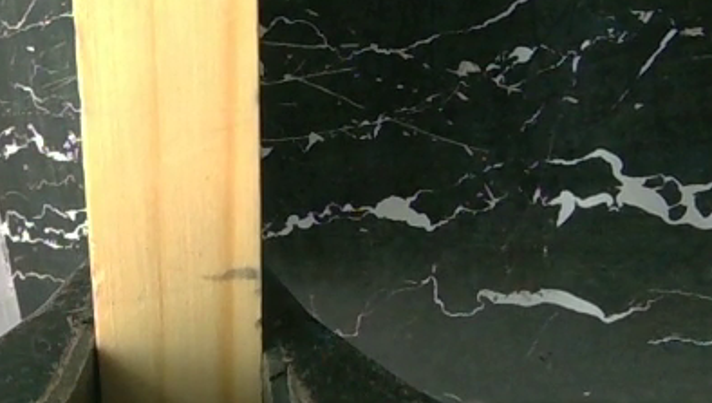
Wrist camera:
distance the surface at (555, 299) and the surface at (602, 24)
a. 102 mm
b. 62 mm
a.
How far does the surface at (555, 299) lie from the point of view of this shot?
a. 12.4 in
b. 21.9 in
a.
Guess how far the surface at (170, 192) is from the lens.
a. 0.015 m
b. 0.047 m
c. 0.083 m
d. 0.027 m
c.
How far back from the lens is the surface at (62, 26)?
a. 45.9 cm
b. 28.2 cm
a.
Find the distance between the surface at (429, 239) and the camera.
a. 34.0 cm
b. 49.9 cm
a.
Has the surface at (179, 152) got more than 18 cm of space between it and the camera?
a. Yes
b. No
b.
